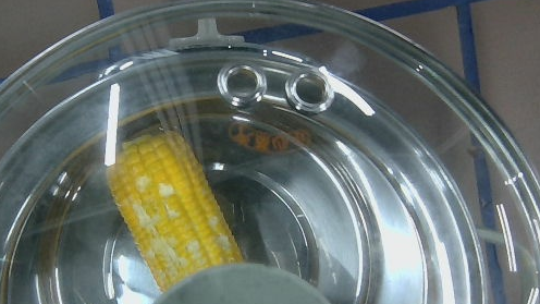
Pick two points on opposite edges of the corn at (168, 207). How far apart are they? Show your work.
Real size ≈ 4.7 cm
Edge pixels: (129, 226), (210, 189)
Apparent size = √((210 - 129)² + (226 - 189)²) = 89 px
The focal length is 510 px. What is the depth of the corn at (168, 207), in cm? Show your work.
Distance from the camera = focal length · real size / apparent size = 510 · 4.7 / 89 = 26.9 cm
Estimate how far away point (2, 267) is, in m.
0.21
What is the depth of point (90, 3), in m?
0.34
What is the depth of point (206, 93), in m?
0.22
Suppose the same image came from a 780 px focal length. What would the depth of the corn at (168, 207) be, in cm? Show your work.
Distance from the camera = focal length · real size / apparent size = 780 · 4.7 / 89 = 41.2 cm
